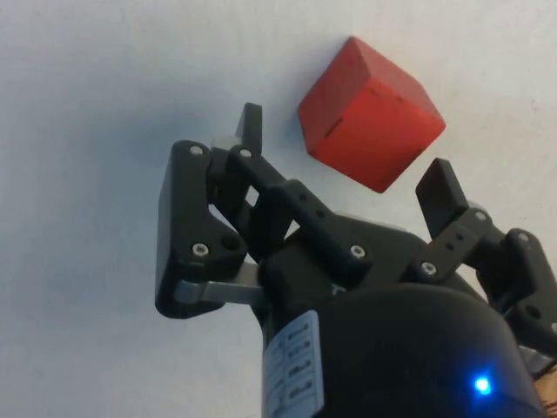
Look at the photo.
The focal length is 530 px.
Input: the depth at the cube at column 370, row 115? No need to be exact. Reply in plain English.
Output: It's 0.24 meters away.
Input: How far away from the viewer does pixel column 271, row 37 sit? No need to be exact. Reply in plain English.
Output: About 0.27 meters from the camera.
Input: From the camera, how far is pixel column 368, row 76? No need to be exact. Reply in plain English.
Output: It's about 0.24 meters away.
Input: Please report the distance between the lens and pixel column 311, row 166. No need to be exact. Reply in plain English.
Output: Estimated at 0.32 meters.
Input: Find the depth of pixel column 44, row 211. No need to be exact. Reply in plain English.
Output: Around 0.33 meters.
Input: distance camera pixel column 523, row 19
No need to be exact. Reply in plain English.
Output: Depth: 0.27 meters.
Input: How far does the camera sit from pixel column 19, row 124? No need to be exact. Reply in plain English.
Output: Roughly 0.29 meters.
